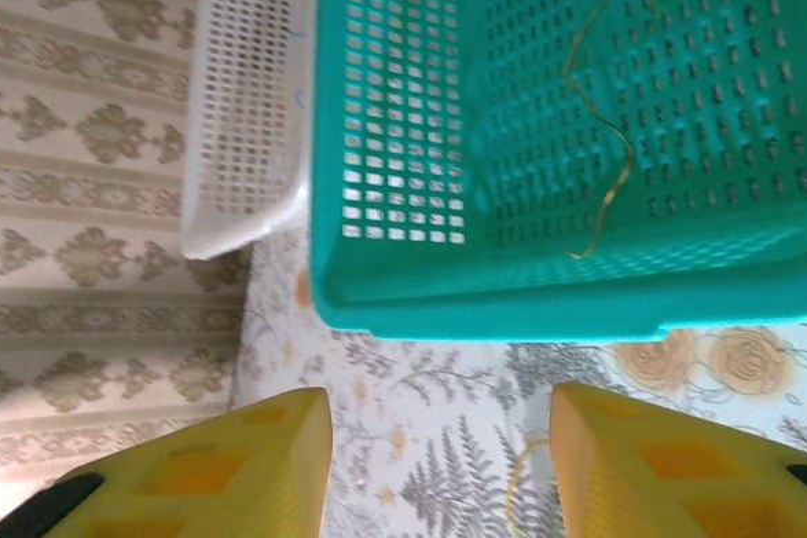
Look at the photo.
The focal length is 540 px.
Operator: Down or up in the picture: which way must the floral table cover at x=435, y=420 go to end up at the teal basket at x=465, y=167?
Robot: up
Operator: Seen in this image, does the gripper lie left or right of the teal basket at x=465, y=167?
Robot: left
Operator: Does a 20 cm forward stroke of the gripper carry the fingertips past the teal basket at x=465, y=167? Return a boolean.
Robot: false
